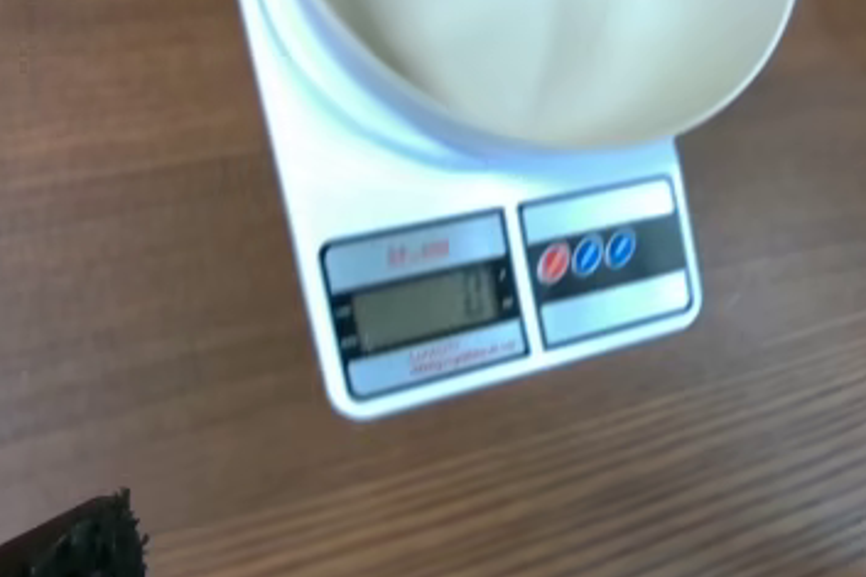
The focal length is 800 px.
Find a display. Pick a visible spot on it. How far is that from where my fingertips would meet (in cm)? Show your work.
Where the fingertips would meet: pixel (521, 546), depth ~ 9.5 cm
Display: pixel (433, 308), depth ~ 28.1 cm
Ahead = object depth - fingertip depth = 28.1 - 9.5 = 18.6 cm
Right of the fingertips ~ -3.3 cm
Down from the fingertips ~ -1.9 cm
Straight-line distance = sqrt(ahead**2 + right**2 + down**2) = sqrt(18.6**2 + (-3.3)**2 + (-1.9)**2) = 19.0 cm
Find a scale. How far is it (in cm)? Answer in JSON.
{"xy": [496, 266], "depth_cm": 28.9}
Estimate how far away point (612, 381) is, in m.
0.32
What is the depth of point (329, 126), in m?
0.27
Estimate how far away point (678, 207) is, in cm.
31.8
